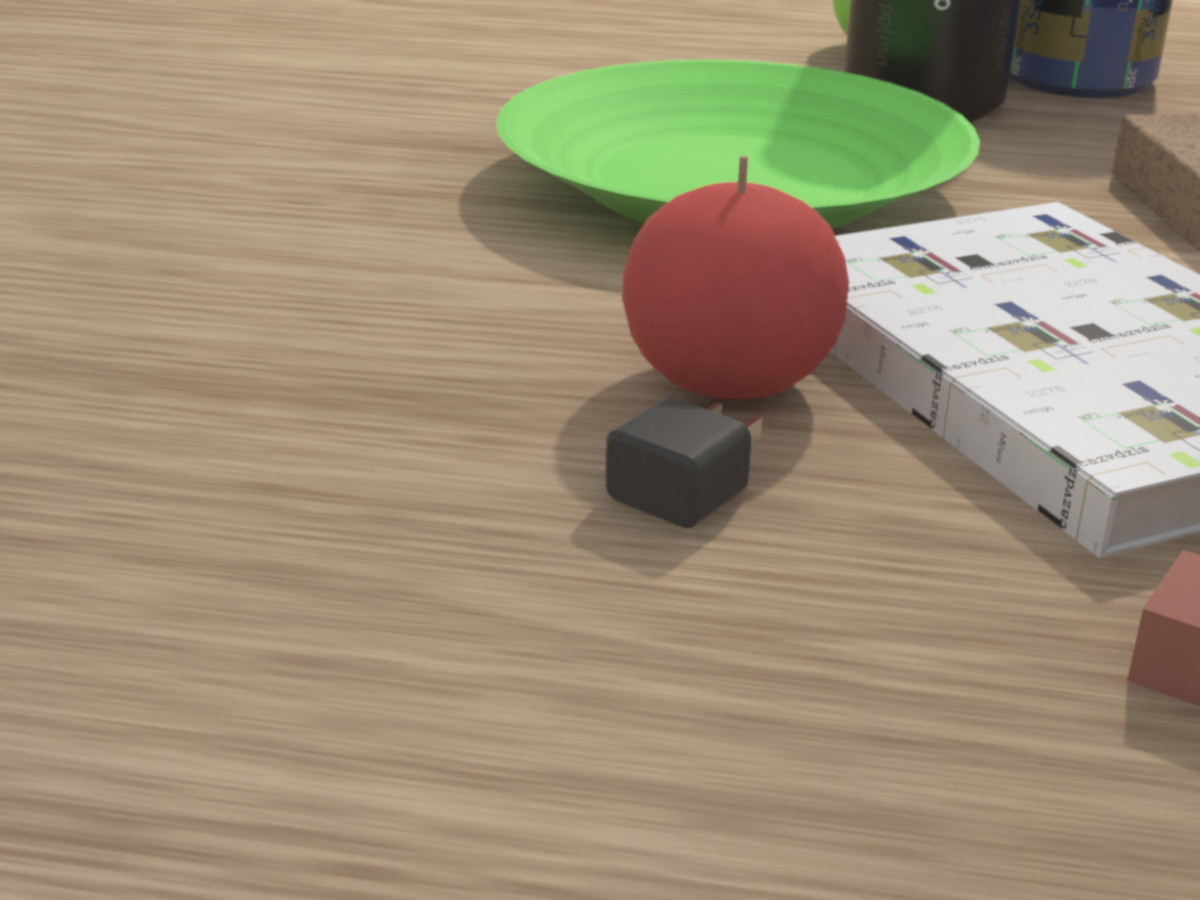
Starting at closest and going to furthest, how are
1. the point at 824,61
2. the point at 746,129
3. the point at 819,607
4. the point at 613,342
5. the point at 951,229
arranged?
the point at 819,607, the point at 613,342, the point at 951,229, the point at 746,129, the point at 824,61

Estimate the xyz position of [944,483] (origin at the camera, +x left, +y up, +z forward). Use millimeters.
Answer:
(-91, -9, 429)

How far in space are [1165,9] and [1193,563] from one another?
1.482ft

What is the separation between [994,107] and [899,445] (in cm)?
31.3

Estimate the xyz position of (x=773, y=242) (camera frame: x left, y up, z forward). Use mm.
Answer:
(-47, 56, 435)

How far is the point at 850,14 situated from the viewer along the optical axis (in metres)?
0.712

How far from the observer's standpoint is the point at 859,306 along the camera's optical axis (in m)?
0.484

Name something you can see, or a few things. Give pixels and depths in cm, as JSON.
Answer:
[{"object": "charger", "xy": [679, 460], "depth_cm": 39.7}, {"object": "book", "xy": [1041, 362], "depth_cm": 45.2}]

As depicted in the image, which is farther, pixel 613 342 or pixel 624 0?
pixel 624 0

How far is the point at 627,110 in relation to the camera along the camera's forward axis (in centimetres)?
67.2

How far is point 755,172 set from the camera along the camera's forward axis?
63.3 centimetres

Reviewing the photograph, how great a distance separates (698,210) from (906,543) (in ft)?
0.360

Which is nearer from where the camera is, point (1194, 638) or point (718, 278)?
point (1194, 638)

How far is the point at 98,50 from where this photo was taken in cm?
78.2

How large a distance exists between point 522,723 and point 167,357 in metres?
0.206

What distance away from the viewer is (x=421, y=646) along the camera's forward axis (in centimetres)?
36.0

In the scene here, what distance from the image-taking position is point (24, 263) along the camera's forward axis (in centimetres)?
54.8

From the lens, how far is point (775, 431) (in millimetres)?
453
